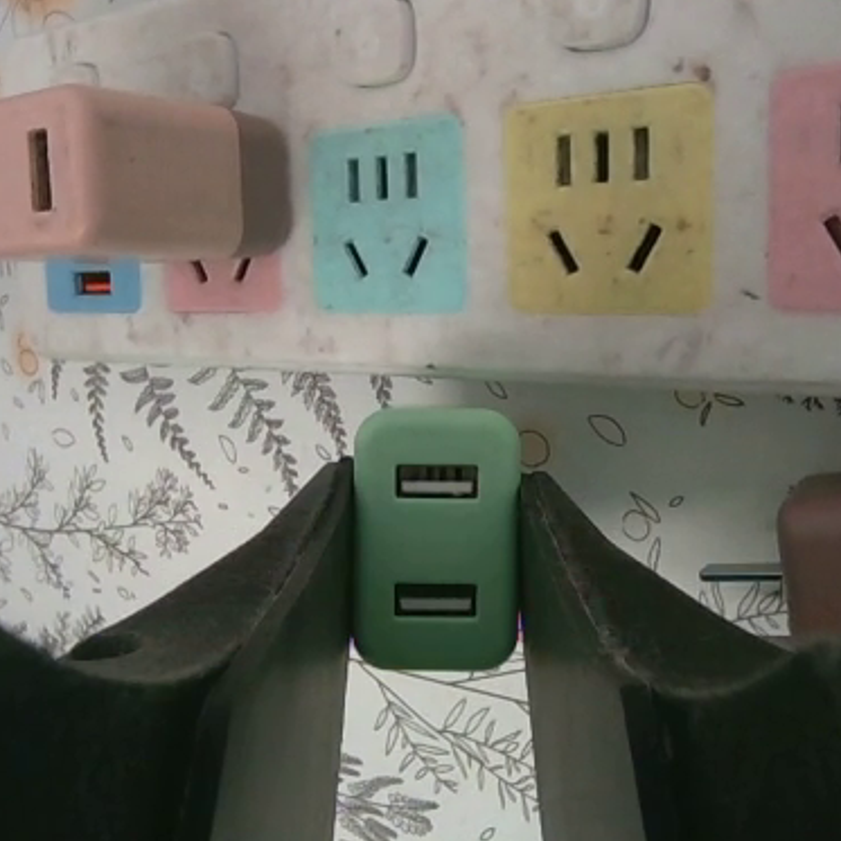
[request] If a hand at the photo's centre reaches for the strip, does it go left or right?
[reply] right
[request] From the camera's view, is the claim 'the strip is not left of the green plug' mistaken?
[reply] no
